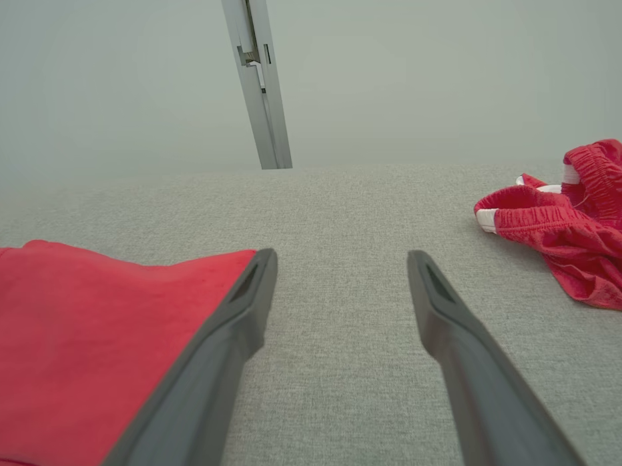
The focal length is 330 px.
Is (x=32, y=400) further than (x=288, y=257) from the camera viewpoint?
No

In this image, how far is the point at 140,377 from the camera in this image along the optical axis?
0.18m

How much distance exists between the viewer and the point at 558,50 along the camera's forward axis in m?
0.58

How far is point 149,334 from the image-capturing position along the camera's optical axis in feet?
0.63

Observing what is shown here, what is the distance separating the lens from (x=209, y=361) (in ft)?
0.23

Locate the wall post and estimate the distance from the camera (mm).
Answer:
(257, 80), 691 mm

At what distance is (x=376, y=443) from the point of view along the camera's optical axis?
0.16 metres

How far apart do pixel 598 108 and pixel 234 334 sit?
866mm

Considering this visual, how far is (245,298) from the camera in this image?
3.37 inches

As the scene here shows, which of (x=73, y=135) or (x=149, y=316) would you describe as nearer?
(x=149, y=316)

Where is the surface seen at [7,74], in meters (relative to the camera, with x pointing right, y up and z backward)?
(-0.673, 0.352, -0.731)

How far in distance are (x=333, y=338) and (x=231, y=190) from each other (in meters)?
0.26

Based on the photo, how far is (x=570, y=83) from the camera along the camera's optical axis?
2.002 ft

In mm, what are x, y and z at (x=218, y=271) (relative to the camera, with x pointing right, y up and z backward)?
(-62, -26, -228)

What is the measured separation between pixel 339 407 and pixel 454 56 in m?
0.67

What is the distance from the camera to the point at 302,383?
0.632 feet

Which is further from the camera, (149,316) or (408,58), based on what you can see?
(408,58)

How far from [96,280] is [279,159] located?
0.60m
